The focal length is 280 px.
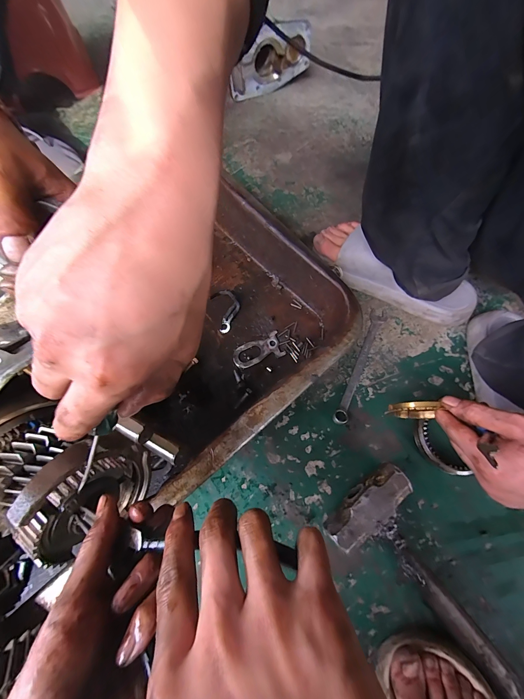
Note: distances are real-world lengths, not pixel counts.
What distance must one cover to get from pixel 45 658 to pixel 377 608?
335mm

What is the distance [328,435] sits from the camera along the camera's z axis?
391mm

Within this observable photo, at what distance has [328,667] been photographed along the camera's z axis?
9.8 centimetres

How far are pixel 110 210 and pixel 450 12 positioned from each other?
0.228 metres

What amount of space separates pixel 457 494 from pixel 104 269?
46.4cm

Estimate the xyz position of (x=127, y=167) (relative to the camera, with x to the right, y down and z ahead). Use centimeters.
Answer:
(-5.1, -6.9, 10.8)

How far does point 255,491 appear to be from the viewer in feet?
1.183

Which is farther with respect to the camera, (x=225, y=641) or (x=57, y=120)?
(x=57, y=120)

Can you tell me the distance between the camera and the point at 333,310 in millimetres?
386

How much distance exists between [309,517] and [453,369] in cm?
30.5

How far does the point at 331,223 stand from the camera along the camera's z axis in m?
0.541

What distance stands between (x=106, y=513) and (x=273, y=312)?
0.327 metres

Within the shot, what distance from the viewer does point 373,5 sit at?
3.062 ft

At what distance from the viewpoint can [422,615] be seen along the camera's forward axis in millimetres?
317

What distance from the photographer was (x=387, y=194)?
0.287 m

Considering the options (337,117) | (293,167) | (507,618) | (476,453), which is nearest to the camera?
(476,453)

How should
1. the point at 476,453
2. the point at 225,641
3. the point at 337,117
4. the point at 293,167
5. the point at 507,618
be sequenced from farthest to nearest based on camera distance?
the point at 337,117 → the point at 293,167 → the point at 507,618 → the point at 476,453 → the point at 225,641

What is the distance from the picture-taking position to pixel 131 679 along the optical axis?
0.460 ft

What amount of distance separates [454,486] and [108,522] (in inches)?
16.05

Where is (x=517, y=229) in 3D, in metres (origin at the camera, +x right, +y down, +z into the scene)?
(0.264, -0.124, 0.293)

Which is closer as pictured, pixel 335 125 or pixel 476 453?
pixel 476 453

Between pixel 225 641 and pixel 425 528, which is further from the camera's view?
pixel 425 528

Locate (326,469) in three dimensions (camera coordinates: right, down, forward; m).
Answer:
(0.085, 0.159, 0.374)
